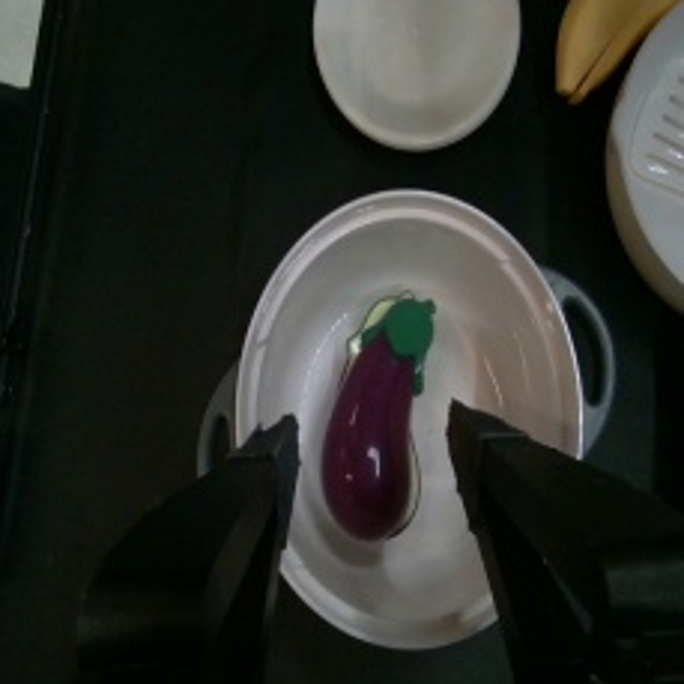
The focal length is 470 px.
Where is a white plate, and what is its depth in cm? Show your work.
Position in the image: (419, 55)
Endpoints: (321, 73), (512, 73)
Span in the image = 512 - 321 = 191 px
True span ≈ 9.5 cm
Distance from the camera = focal length * true span / span in the image = 470 * 9.5 / 191 = 23.4 cm
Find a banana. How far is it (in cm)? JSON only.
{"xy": [598, 40], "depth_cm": 21.5}
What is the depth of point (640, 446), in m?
0.21
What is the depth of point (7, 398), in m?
0.23
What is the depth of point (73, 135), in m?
0.25
